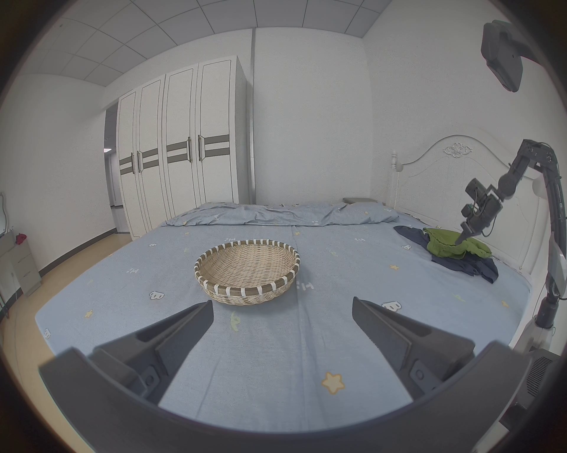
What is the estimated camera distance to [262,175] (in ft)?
5.969

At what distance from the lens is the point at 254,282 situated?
420mm

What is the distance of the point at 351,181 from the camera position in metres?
1.852

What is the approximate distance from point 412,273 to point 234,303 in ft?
1.786

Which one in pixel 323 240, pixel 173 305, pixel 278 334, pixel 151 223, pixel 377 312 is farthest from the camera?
pixel 151 223

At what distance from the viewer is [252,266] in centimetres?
48.7

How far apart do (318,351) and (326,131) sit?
80.88 inches

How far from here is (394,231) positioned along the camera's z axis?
0.760m

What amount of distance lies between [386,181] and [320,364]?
1.858m

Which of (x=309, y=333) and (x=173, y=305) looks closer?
(x=309, y=333)

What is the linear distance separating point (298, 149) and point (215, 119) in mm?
996

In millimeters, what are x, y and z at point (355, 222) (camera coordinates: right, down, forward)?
(447, -27, 898)

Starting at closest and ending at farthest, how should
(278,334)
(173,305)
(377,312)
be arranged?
(377,312), (278,334), (173,305)

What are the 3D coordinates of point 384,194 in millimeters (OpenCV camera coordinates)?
(1169, -376, 1565)

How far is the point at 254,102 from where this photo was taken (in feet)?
4.956

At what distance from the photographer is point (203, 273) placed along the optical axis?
376 millimetres

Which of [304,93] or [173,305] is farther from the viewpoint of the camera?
[304,93]

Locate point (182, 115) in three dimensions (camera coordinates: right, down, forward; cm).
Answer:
(-96.7, -106.7, 109.5)

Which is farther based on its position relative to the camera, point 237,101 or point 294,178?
point 294,178

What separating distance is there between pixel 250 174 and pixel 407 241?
5.574 feet

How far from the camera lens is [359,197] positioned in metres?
1.916

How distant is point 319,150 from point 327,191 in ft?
1.732

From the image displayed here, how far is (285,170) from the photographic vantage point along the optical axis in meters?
1.805
